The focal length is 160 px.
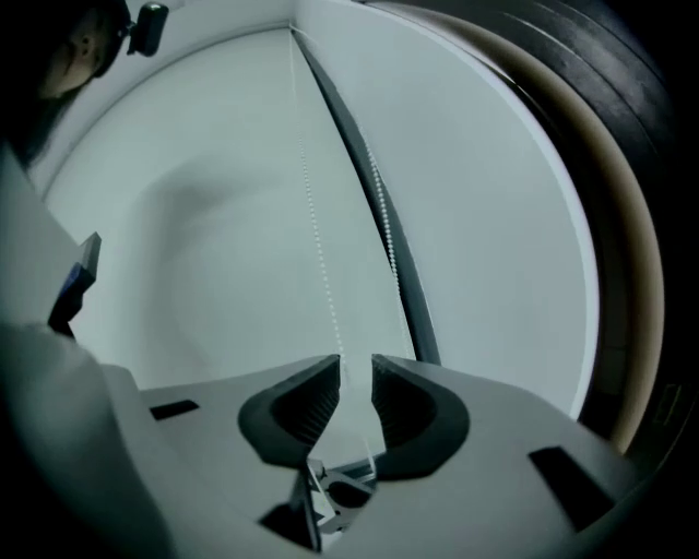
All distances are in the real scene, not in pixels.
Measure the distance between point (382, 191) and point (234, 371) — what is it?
413mm

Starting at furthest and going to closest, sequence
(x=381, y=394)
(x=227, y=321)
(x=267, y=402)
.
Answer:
1. (x=227, y=321)
2. (x=381, y=394)
3. (x=267, y=402)

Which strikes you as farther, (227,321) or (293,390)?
(227,321)

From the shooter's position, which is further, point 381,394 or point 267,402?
point 381,394

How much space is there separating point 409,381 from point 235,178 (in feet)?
1.28

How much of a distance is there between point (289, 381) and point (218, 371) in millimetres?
262

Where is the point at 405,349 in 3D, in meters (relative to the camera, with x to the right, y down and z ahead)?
(0.107, 0.142, 0.294)

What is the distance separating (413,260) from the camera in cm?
28.3

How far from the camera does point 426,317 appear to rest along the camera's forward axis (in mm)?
280

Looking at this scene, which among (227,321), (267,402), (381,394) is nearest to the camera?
(267,402)

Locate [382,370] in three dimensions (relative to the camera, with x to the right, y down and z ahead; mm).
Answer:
(19, 55, 87)

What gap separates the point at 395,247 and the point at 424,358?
8.67 inches

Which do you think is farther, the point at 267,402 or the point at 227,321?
the point at 227,321

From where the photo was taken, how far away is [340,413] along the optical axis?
0.25 m

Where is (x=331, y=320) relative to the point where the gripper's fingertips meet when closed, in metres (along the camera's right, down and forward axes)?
(-0.024, 0.021, 0.162)

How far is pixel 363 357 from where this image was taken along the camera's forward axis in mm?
273

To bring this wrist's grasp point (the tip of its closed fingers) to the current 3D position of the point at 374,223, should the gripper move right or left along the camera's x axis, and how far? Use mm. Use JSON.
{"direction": "right", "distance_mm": 53}

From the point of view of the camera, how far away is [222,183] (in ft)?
0.81

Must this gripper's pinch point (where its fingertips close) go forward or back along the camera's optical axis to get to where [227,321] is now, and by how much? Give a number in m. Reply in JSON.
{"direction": "forward", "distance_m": 0.120}

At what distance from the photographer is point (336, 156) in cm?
30.8

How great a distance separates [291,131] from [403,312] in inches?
18.13

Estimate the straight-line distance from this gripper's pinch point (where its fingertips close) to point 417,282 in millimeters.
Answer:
221

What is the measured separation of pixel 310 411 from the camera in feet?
0.23

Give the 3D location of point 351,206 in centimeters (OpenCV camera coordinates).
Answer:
(0.2, -13.3, 30.1)

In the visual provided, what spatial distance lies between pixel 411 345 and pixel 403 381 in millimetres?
261

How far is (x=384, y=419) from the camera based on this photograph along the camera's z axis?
0.08m

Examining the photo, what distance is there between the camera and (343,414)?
251mm
